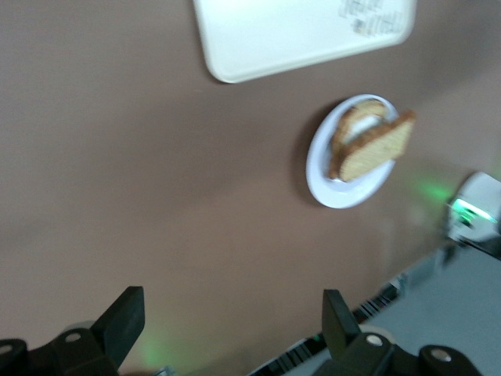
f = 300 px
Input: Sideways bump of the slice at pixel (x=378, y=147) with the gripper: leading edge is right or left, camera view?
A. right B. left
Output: A
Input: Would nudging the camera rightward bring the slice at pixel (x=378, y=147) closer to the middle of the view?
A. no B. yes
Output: B
